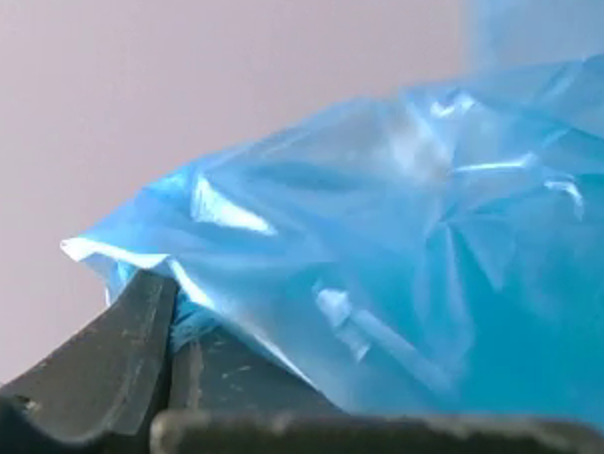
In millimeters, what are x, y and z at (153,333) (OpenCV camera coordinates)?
(-19, 13, 99)

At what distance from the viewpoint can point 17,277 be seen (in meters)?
0.63

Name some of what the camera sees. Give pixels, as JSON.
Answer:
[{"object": "film", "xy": [523, 267]}]

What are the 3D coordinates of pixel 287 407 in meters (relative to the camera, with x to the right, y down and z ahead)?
(-0.002, 0.018, 0.079)

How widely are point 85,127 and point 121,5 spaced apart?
0.11 meters

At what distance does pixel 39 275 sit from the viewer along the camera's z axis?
0.64 metres

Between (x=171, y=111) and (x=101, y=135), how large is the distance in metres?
0.06

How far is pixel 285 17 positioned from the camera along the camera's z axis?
652mm

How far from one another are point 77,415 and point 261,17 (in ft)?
2.01

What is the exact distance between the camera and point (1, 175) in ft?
2.09

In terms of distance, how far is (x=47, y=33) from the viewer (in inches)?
25.36

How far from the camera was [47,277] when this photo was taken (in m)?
0.64

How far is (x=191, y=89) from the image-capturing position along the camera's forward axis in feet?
2.13

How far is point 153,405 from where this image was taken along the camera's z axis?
0.08 metres
